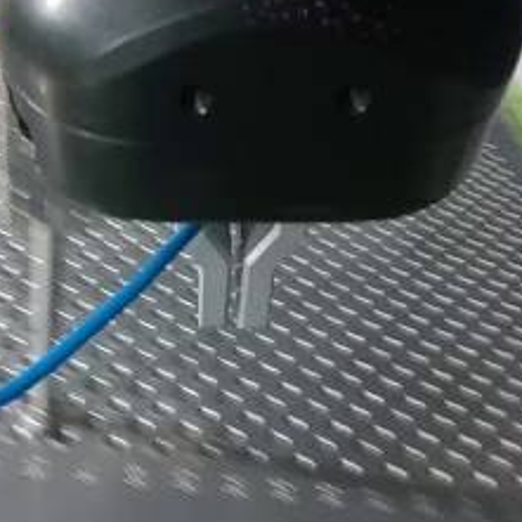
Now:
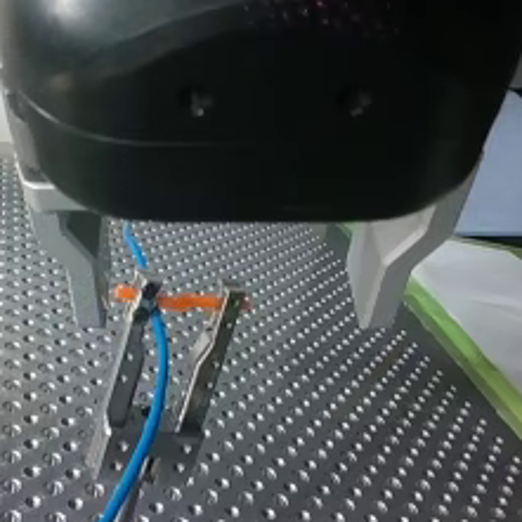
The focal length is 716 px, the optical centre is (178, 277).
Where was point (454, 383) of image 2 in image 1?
out of view
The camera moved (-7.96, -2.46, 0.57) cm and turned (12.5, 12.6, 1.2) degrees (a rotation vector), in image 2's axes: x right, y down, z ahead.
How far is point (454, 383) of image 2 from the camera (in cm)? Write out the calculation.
Match in image 1: out of view, so can't triangulate
Depth ≈ 55.7 cm
